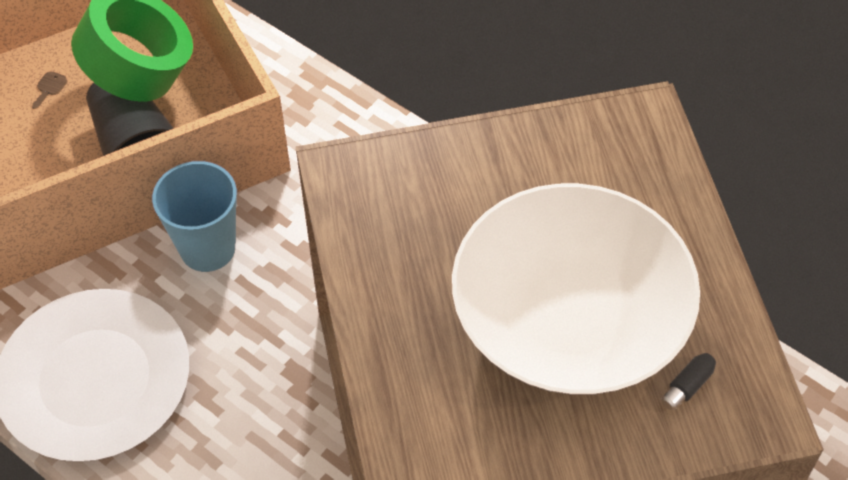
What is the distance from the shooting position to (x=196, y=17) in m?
1.514

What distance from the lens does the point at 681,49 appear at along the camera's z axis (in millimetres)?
2524

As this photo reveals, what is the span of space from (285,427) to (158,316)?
0.549ft

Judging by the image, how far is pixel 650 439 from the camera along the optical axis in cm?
95.9

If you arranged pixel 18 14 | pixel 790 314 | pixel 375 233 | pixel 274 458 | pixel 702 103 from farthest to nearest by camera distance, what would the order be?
pixel 702 103 → pixel 790 314 → pixel 18 14 → pixel 274 458 → pixel 375 233

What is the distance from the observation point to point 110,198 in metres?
1.314

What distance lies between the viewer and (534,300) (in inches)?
40.06

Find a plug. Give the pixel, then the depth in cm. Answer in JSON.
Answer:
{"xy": [689, 380], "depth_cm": 96.5}

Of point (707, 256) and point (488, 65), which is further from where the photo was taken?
point (488, 65)

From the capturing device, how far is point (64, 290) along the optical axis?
1.339m

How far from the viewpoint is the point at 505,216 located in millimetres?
1025

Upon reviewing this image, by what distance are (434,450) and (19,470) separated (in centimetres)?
128.8

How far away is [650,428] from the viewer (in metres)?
0.964

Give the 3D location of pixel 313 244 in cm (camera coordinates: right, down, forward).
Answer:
(-9.8, 0.4, 121.4)

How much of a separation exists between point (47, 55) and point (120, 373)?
0.414 m

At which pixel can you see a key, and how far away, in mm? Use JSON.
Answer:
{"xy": [49, 86], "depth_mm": 1474}

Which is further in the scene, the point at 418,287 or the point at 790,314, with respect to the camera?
the point at 790,314

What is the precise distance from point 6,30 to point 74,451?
0.506 meters

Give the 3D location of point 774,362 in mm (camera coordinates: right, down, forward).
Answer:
(253, 88, 992)
